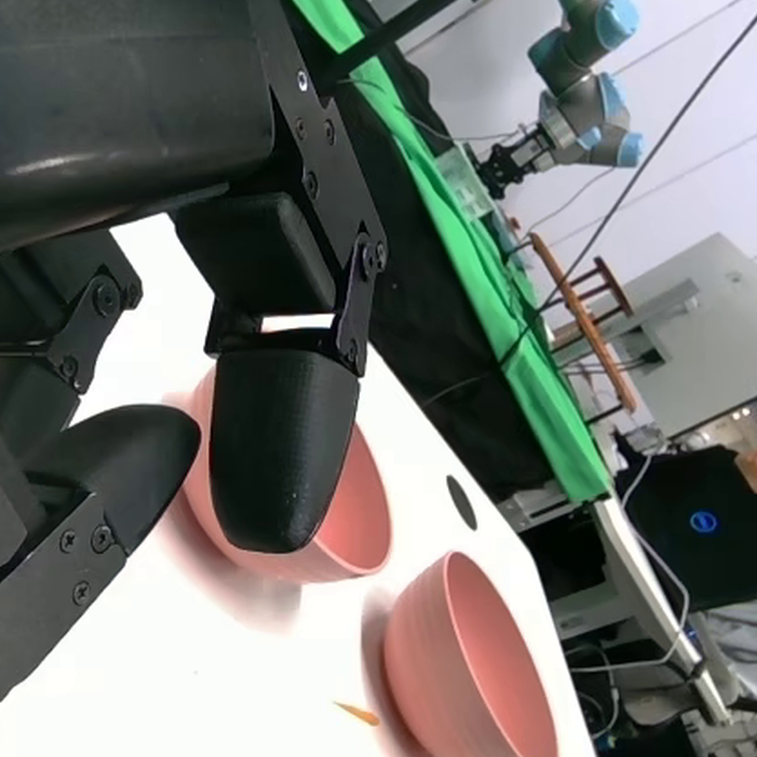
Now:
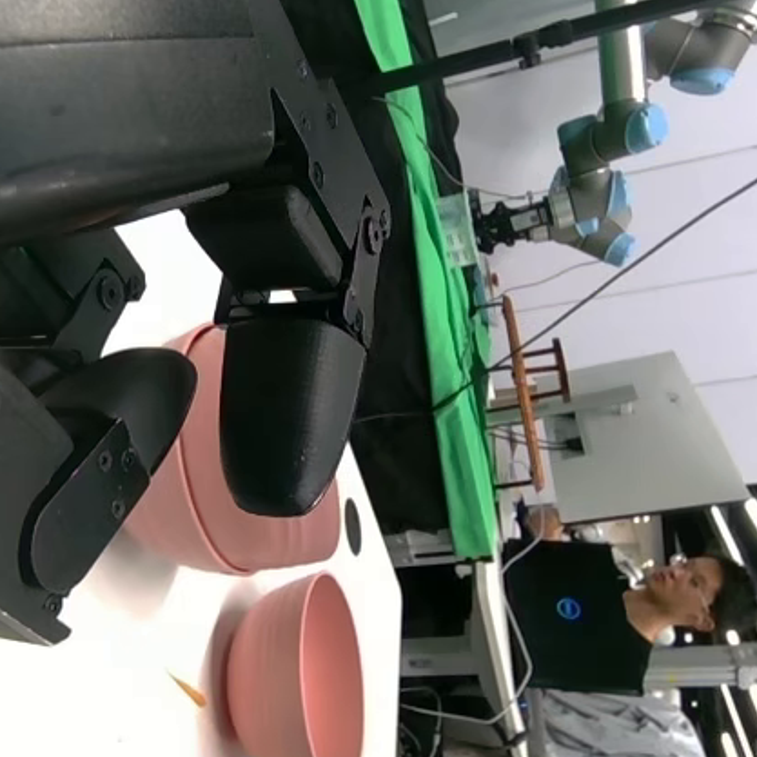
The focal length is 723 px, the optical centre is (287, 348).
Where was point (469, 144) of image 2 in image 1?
[444, 103]
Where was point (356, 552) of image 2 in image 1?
[474, 527]
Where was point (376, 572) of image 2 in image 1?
[502, 541]
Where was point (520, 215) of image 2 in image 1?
[519, 149]
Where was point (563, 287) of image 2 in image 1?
[586, 206]
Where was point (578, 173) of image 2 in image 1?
[563, 88]
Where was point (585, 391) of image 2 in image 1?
[644, 300]
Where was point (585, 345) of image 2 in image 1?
[628, 256]
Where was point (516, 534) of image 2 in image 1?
[623, 465]
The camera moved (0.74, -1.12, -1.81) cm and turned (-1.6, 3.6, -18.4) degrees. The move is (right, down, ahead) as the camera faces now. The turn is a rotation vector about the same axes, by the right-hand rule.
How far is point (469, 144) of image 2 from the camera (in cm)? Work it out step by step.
In image 1: (444, 103)
Lens distortion: small
Corrected for the turn = (444, 103) rotated by (1.6, -3.6, 18.4) degrees = (471, 139)
Disparity in y = 139 - 144 = -5 px, too small to triangulate
Depth by eye: about 202.3 cm
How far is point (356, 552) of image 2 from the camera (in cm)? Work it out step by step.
In image 1: (474, 527)
Lens distortion: small
Corrected for the turn = (474, 527) rotated by (1.6, -3.6, 18.4) degrees = (365, 546)
Disparity in x = 365 - 356 = 9 px, too small to triangulate
Depth by eye: about 73.5 cm
